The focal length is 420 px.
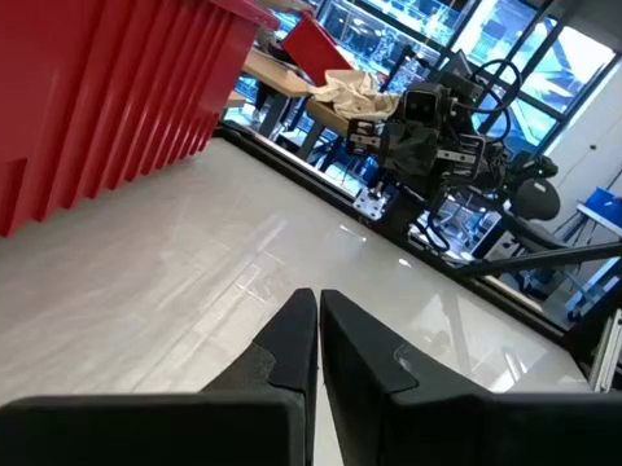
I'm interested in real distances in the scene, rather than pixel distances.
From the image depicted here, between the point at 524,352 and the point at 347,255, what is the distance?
324mm

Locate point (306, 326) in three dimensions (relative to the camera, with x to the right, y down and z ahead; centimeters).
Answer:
(-0.1, 1.8, 8.1)

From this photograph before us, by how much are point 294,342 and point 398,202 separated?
73.3cm

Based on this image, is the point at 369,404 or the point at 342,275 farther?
the point at 342,275

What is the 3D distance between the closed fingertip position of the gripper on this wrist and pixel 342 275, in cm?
47.9

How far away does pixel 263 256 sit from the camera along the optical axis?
0.512 m

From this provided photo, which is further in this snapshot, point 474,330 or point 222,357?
point 474,330

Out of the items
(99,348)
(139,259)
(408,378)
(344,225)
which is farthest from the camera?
(344,225)

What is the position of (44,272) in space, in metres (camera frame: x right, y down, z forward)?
(-0.203, 0.030, 0.302)

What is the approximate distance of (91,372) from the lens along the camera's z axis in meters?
0.255

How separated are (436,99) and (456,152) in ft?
0.264

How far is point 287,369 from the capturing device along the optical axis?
65 mm

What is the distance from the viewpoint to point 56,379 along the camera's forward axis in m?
0.237

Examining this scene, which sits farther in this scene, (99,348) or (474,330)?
(474,330)

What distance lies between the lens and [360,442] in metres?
0.071

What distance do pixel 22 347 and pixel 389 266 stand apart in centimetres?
55.7

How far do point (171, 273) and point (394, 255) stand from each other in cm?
47.2

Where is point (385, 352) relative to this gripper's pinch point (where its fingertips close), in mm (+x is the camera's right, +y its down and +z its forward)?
(11, 0, -38)

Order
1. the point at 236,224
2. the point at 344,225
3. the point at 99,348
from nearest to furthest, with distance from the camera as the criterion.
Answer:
the point at 99,348 < the point at 236,224 < the point at 344,225

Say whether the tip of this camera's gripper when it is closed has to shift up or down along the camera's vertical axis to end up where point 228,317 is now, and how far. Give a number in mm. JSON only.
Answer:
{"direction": "down", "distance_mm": 57}

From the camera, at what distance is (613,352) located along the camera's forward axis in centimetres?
73.0

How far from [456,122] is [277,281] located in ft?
1.176

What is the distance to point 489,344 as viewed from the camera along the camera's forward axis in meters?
0.647

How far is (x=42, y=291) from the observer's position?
286 millimetres

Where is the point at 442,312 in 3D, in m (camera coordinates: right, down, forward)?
(0.199, 0.122, 0.655)

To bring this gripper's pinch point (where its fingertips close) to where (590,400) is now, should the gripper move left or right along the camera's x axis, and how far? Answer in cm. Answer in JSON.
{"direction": "right", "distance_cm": 2.2}

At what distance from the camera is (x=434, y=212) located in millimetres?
718
